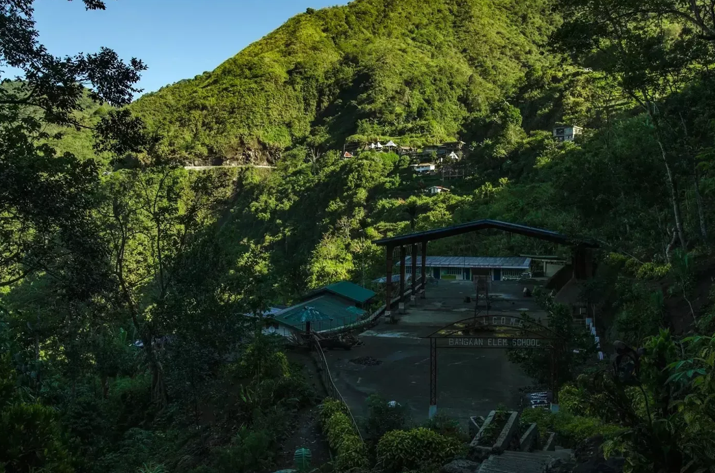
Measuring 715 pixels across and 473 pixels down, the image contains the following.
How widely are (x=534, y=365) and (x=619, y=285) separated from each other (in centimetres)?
651

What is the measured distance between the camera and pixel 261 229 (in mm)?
72438

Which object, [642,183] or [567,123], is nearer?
[642,183]

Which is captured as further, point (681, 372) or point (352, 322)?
point (352, 322)

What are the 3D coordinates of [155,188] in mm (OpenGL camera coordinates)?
(-8204, 1970, -22406)

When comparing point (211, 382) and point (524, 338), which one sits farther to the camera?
point (211, 382)

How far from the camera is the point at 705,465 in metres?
3.60

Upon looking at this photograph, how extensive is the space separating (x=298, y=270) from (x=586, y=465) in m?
32.8

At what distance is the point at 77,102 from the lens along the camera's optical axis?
733 cm

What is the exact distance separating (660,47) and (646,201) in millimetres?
5517

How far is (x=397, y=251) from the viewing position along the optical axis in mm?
41200

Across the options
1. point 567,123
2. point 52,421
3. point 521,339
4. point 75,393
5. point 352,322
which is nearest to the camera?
point 52,421

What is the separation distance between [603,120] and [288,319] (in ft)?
104

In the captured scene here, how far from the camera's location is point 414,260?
78.2 feet

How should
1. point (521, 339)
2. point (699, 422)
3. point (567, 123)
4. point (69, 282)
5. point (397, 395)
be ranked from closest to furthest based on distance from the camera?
point (699, 422), point (69, 282), point (521, 339), point (397, 395), point (567, 123)

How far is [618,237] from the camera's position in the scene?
22.0m

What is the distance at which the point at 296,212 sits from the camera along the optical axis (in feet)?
232

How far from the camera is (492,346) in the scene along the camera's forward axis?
30.7ft

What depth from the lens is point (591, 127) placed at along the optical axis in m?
43.5

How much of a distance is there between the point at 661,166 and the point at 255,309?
500 inches

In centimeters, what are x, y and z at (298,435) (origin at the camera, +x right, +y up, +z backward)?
(-112, -378, -1055)

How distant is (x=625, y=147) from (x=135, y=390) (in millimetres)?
18103

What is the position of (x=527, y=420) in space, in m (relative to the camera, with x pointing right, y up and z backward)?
(2.70, -2.92, -8.81)
